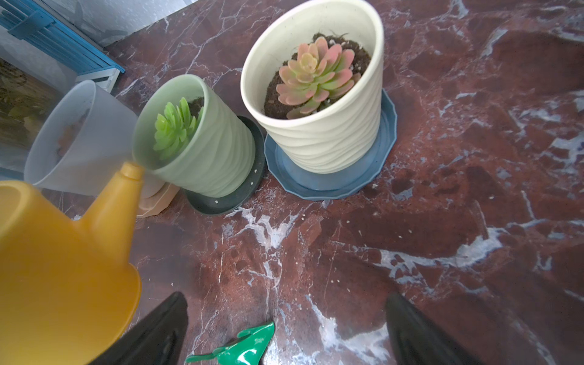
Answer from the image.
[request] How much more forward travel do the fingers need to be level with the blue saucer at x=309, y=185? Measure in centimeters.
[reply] 13.3 cm
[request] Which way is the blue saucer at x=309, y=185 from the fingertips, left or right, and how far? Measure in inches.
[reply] 0.9 in right
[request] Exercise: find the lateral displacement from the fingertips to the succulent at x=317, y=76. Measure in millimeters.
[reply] 23 mm right
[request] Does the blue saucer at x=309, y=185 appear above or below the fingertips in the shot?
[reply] above
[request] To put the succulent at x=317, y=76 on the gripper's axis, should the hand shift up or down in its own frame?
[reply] up
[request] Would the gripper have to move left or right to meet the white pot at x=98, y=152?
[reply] left
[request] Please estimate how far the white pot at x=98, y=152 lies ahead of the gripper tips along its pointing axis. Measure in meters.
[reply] 0.148 m
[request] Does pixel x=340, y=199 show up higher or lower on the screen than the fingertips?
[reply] higher
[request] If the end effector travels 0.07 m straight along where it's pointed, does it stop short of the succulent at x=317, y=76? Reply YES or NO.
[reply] YES
